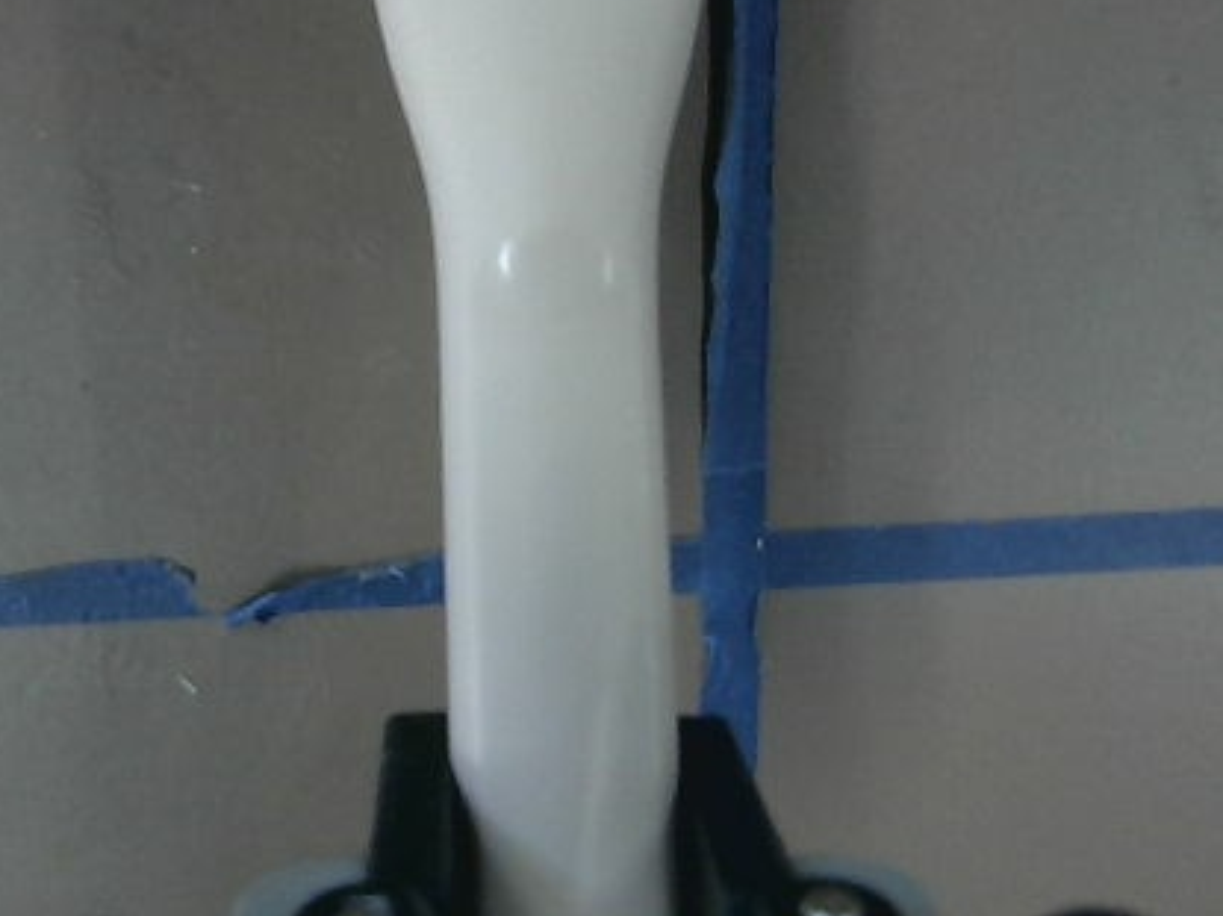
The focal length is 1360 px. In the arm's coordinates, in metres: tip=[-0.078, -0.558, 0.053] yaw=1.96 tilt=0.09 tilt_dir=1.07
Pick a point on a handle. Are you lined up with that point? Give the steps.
Handle: pixel (555, 187)
Where the gripper would land: (560, 809)
Offset right in the picture ≈ -0.001 m
Offset up in the picture ≈ 0.074 m
Picture right, in the arm's axes = (cos(yaw), sin(yaw)) = (cos(1.96), sin(1.96)) = (-0.379, 0.925)
Picture up, in the arm's axes = (-sin(yaw), cos(yaw)) = (-0.925, -0.379)
Move = offset right × picture right + offset up × picture up = -0.001 × (-0.379, 0.925) + 0.074 × (-0.925, -0.379) = (-0.068, -0.029) m
Target = tip + move = (-0.078, -0.558) + (-0.068, -0.029) = (-0.146, -0.587) m
Distance to move = √((-0.068)² + (-0.029)²) = 0.074 m
Lined up (within 0.02 m)? 0.074 ≥ 0.02, so no
